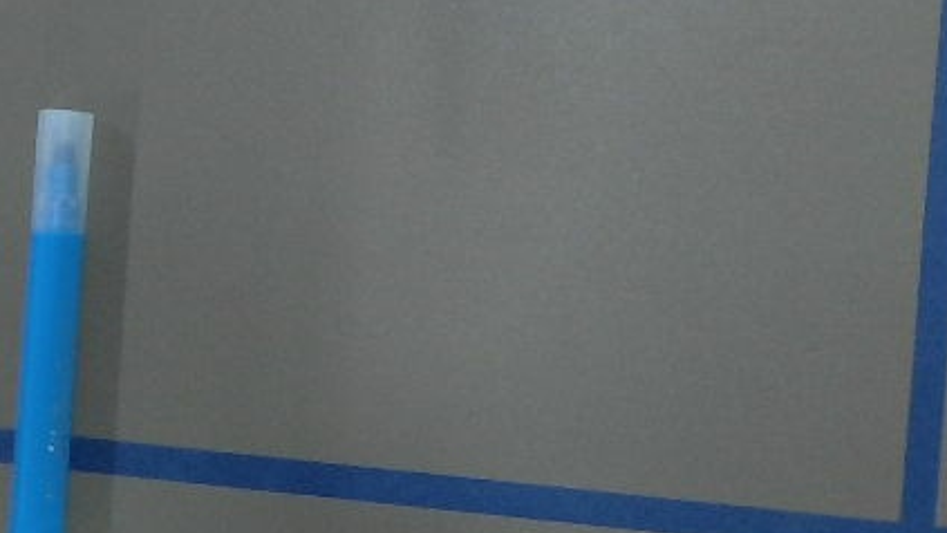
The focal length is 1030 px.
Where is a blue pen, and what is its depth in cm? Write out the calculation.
Location: (61, 139)
Edges: (24, 344), (77, 348)
Span in pixels = sqrt((77 - 24)**2 + (348 - 344)**2) = 53 px
Actual span ~ 1.5 cm
Depth = focal length * actual span / span in pixels = 1030 * 1.5 / 53 = 29.2 cm
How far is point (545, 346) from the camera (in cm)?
30.2
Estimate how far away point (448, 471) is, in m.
0.301
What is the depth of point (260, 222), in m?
0.305
